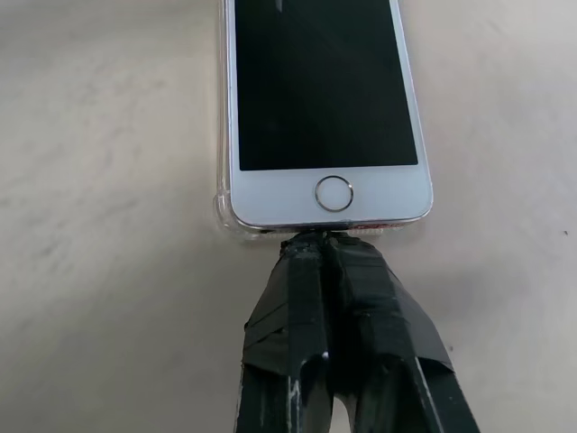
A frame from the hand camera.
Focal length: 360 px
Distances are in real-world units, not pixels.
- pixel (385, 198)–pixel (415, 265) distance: 0.023 m.
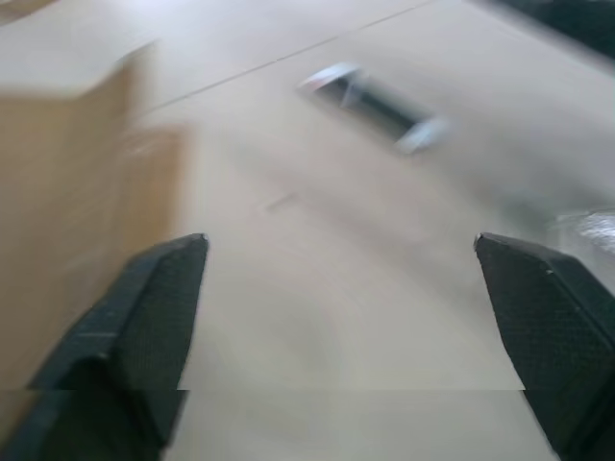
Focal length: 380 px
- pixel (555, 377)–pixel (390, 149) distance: 0.262 m.
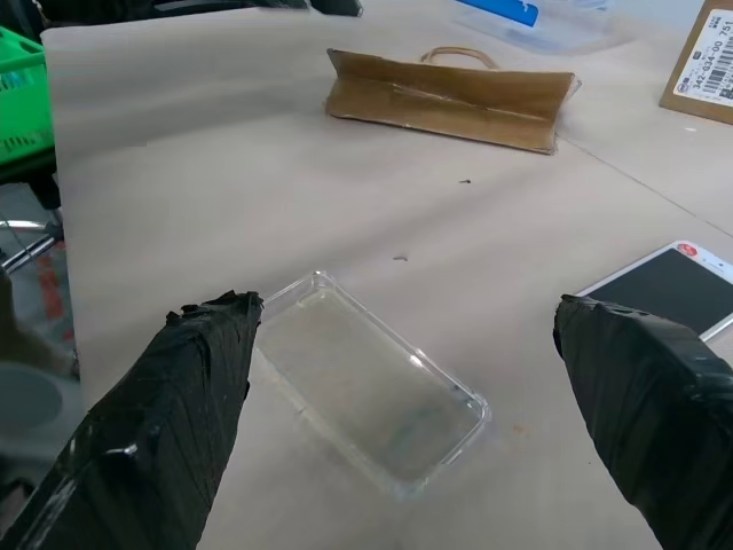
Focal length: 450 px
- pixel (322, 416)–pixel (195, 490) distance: 0.130 m.
